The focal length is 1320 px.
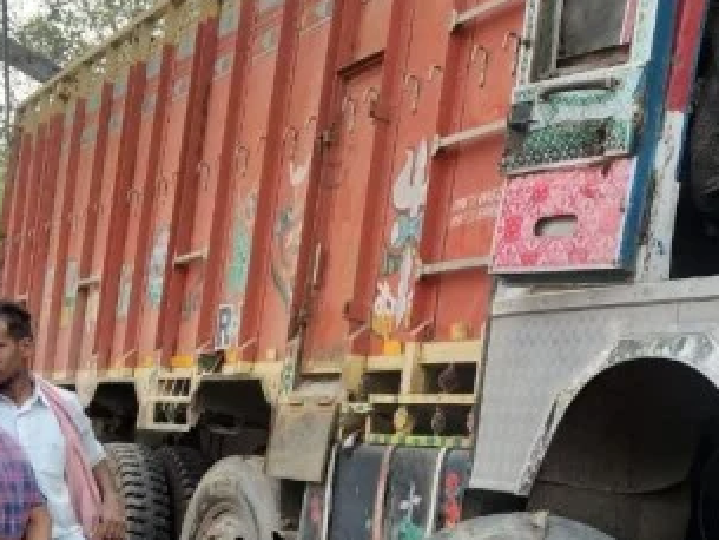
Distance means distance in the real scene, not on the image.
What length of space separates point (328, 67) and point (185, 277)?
5.67 feet

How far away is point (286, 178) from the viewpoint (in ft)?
18.6

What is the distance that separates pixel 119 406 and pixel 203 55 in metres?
2.17

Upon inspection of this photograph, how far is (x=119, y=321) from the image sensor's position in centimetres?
747

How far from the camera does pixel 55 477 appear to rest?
4090 millimetres

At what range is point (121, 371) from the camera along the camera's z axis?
7270 millimetres

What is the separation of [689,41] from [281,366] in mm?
2412

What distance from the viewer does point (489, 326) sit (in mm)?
3834

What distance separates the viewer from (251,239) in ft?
19.2

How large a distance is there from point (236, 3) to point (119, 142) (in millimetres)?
1678

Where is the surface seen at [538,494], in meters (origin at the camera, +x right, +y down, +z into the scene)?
(0.49, 0.61, 3.55)

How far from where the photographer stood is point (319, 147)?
537 cm

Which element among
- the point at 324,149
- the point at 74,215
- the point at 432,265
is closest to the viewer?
the point at 432,265

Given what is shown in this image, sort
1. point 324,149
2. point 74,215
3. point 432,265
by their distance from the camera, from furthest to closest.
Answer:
point 74,215 > point 324,149 > point 432,265

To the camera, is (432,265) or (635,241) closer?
(635,241)

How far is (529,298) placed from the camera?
371 centimetres

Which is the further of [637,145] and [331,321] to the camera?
[331,321]

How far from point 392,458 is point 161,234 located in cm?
306

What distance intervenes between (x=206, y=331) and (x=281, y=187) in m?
0.90

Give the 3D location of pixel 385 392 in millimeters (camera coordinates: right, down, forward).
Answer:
(93, 436, 4655)

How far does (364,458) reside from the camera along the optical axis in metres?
4.46

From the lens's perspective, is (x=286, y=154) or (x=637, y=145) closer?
(x=637, y=145)

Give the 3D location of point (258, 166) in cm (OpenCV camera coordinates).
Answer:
(-45, -46, 597)
